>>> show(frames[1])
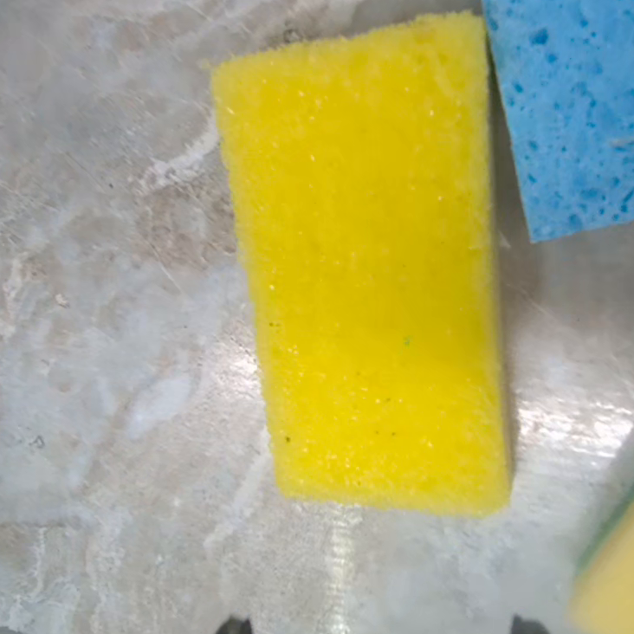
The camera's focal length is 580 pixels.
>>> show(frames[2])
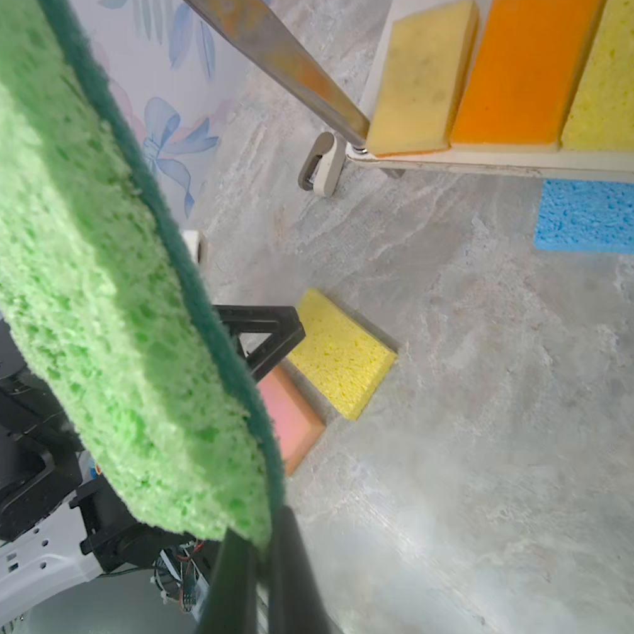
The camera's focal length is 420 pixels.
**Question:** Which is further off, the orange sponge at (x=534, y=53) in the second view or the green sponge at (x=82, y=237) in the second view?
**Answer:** the orange sponge

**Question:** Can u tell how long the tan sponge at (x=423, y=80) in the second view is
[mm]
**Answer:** 119 millimeters

